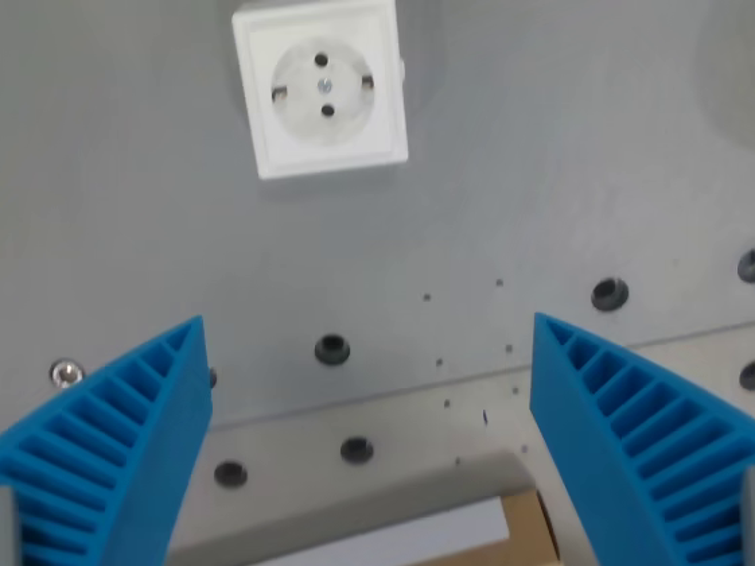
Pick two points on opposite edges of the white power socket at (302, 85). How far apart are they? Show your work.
Real span ≈ 6.1 cm
Edges: (245, 92), (403, 73)
Span in pixels = √((403 - 245)² + (92 - 73)²) = 159 px
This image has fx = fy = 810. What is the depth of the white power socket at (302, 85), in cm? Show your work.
Depth = focal length · real span / span in pixels = 810 · 6.1 / 159 = 31.1 cm
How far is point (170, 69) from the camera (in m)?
0.355
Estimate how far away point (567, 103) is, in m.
0.364
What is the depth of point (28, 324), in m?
0.404
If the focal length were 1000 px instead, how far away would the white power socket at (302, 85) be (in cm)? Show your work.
Depth = focal length · real span / span in pixels = 1000 · 6.1 / 159 = 38.4 cm
